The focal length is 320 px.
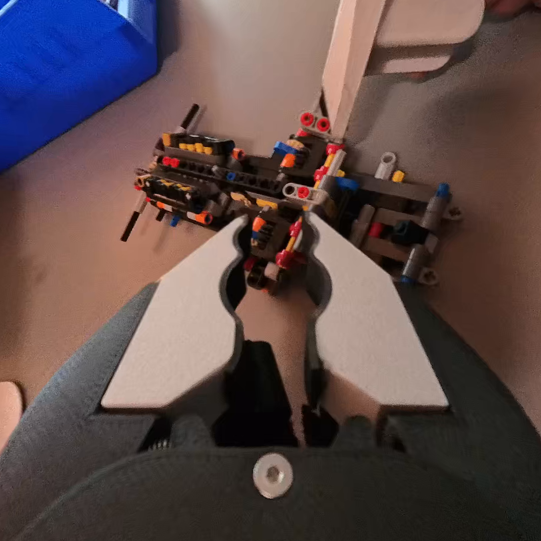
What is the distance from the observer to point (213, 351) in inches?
2.94

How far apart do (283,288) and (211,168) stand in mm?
83

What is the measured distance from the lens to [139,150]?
282mm

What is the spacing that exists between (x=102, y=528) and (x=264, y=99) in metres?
0.246

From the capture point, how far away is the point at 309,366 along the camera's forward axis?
0.246 ft

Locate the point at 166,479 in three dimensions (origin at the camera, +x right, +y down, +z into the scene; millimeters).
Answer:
(-16, 31, 51)

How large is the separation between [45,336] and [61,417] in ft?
0.846

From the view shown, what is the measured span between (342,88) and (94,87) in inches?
10.95

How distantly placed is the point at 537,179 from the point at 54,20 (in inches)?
13.19

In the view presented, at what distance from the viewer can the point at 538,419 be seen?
12.5 cm

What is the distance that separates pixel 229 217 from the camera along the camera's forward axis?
7.66 inches

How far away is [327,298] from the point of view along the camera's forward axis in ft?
0.301

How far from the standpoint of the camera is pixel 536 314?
13.2cm

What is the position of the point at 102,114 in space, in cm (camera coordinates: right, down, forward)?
(-17.4, -16.3, 32.8)

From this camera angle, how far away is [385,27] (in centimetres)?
12.6

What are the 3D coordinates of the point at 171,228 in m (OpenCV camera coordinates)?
(-0.074, -0.032, 0.240)

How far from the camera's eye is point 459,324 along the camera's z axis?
5.66 inches
